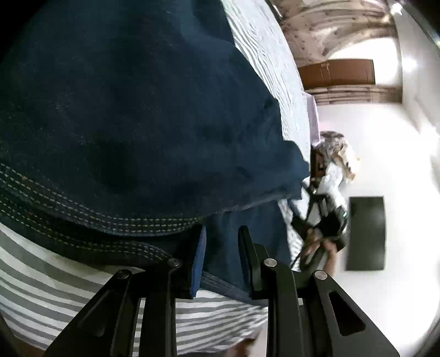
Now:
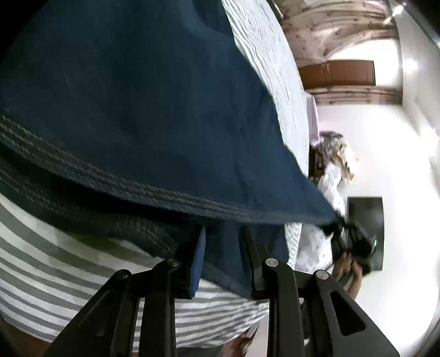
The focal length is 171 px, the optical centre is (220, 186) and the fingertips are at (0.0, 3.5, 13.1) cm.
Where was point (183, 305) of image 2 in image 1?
[188, 314]
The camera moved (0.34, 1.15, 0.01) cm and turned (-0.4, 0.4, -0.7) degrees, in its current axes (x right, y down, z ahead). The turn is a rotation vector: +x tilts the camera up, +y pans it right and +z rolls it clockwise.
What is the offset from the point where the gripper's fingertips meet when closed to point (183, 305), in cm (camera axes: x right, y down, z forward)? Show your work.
In image 1: (188, 314)
Lens distortion: too large to triangulate
Depth by eye ≈ 13.8 cm
Right of the camera ≈ -3.7 cm
Down from the camera ≈ 12.0 cm
From the fingertips = (right, down, depth) − fingertips = (-3.7, 12.0, 13.8) − (0.0, 3.5, 13.1) = (-3.7, 8.5, 0.7) cm
Is that point where the fingertips would close? no
